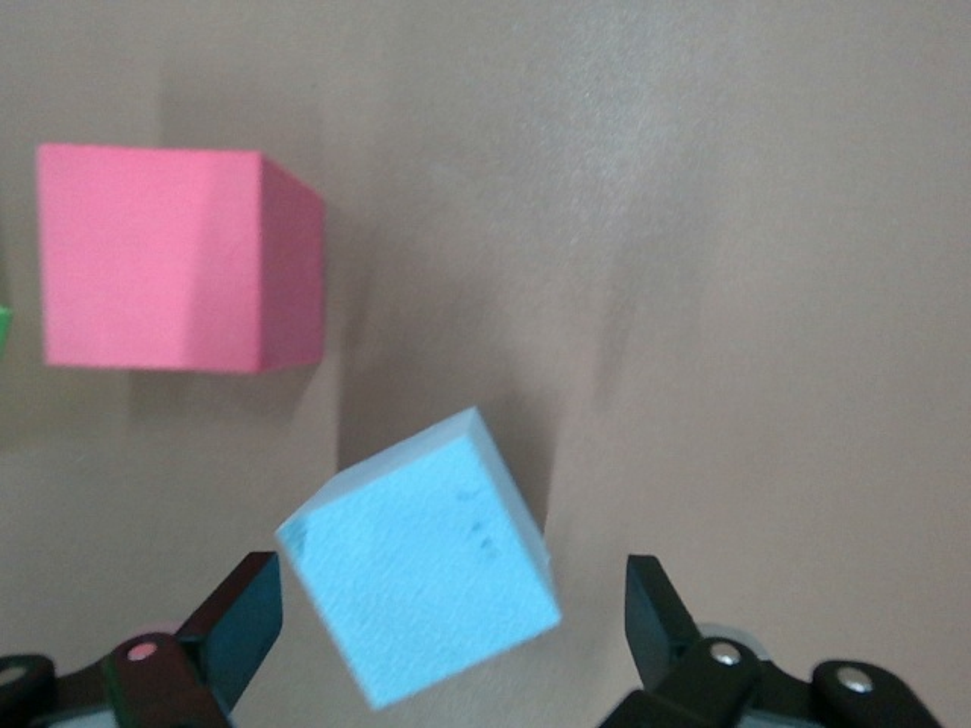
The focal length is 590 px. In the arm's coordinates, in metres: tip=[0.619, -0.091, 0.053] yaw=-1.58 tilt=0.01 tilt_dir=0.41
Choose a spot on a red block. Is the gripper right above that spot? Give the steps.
Red block: at (173, 258)
Going straight down, the gripper lands at: (453, 592)
Error right in the picture ~ -0.074 m
Error up in the picture ~ 0.094 m
Picture right, in the arm's axes = (cos(yaw), sin(yaw)) = (cos(-1.58), sin(-1.58)) = (-0.009, -1.000)
Picture up, in the arm's axes = (-sin(yaw), cos(yaw)) = (1.000, -0.009)
Move = error right * picture right + error up * picture up = -0.074 * (-0.009, -1.000) + 0.094 * (1.000, -0.009) = (0.095, 0.073) m
Target = tip + move = (0.619, -0.091) + (0.095, 0.073) = (0.714, -0.018) m
Distance to move = sqrt(0.095**2 + 0.073**2) = 0.120 m
Lined up (within 0.02 m)? 0.120 >= 0.02, so no
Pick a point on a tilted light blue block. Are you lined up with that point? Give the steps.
Tilted light blue block: at (417, 575)
Going straight down, the gripper lands at: (453, 592)
Error right in the picture ~ -0.009 m
Error up in the picture ~ 0.008 m
Picture right, in the arm's axes = (cos(yaw), sin(yaw)) = (cos(-1.58), sin(-1.58)) = (-0.009, -1.000)
Picture up, in the arm's axes = (-sin(yaw), cos(yaw)) = (1.000, -0.009)
Move = error right * picture right + error up * picture up = -0.009 * (-0.009, -1.000) + 0.008 * (1.000, -0.009) = (0.008, 0.009) m
Target = tip + move = (0.619, -0.091) + (0.008, 0.009) = (0.627, -0.082) m
Distance to move = sqrt(0.008**2 + 0.009**2) = 0.012 m
Lined up (within 0.02 m)? 0.012 < 0.02, so yes
